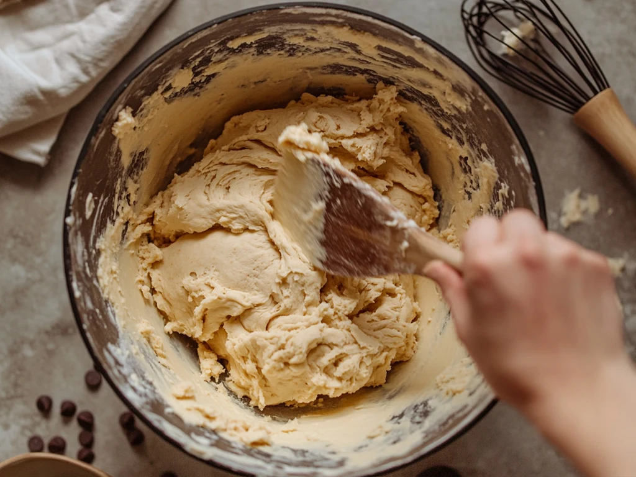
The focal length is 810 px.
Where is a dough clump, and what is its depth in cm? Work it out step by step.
Location: (270, 272)
Opposite edges: (247, 397), (323, 97)
Size in the image = √((323 - 247)² + (397 - 97)²) = 309 px
True size ≈ 18.6 cm
Distance = focal length × true size / size in the image = 810 × 18.6 / 309 = 48.8 cm
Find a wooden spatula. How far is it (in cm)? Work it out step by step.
Location: (348, 218)
Opposite edges: (279, 171), (459, 270)
Size in the image = √((459 - 279)² + (270 - 171)²) = 205 px
True size ≈ 11.3 cm
Distance = focal length × true size / size in the image = 810 × 11.3 / 205 = 44.6 cm
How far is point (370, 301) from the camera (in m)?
0.490
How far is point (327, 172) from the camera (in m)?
0.442
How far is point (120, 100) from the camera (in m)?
0.436
